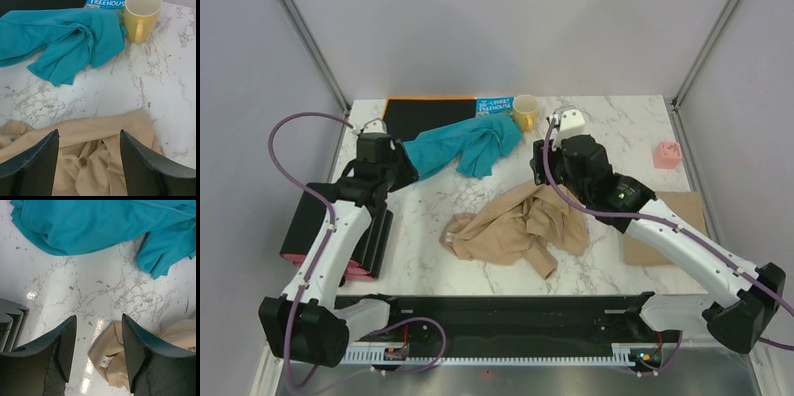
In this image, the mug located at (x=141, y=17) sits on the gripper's right.
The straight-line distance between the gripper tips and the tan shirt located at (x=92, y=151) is 0.234 m.
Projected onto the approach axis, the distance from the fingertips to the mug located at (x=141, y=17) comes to 0.319 m.
